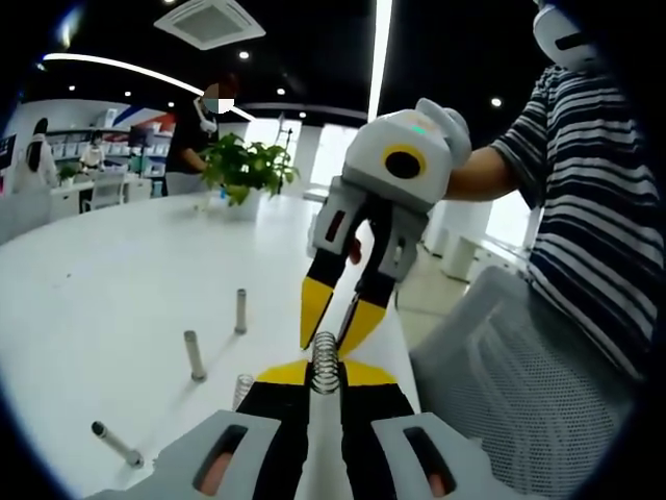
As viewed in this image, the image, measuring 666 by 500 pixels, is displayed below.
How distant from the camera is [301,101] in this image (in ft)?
12.772

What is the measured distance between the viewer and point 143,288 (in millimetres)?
254

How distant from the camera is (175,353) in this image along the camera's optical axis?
178 mm

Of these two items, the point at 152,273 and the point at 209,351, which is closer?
the point at 209,351

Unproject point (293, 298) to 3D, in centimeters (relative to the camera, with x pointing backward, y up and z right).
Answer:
(-35.3, -6.6, -5.9)

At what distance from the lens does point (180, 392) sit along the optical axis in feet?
0.455

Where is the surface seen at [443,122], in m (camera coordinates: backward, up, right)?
(-0.117, 0.094, 0.079)

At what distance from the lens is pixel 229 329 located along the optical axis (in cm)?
24.4

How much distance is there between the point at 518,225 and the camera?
291.5 centimetres

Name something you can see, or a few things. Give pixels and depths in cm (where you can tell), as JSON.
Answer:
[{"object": "spring", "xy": [325, 359]}, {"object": "potted plant", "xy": [245, 168], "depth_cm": 70.4}, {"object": "mesh chair", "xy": [520, 384]}]

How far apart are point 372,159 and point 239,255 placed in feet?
1.342

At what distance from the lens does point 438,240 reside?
4.440 m

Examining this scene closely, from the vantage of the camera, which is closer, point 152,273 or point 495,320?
point 495,320

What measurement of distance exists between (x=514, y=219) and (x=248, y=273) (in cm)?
450.1

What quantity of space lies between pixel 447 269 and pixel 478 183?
360.0 cm

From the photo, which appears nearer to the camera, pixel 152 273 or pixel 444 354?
pixel 444 354

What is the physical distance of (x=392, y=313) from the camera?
1.207ft

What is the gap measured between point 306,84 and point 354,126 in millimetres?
1515
